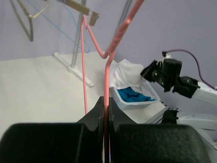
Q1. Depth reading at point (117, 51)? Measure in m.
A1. 1.196

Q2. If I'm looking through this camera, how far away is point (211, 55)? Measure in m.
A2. 0.714

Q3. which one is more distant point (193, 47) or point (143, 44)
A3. point (143, 44)

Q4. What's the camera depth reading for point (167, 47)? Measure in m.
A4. 0.873

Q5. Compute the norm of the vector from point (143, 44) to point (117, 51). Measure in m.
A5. 0.269

